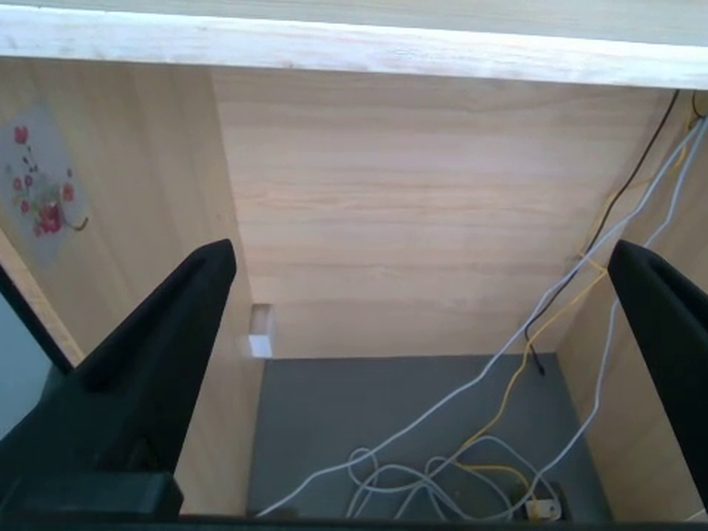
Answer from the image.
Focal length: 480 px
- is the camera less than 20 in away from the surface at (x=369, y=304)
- No
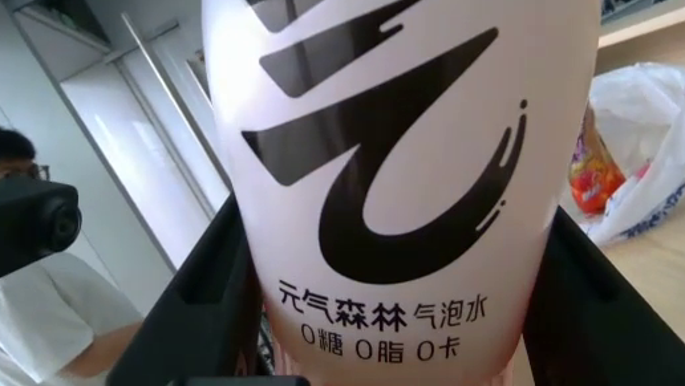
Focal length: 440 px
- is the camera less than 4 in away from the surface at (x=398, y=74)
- Yes
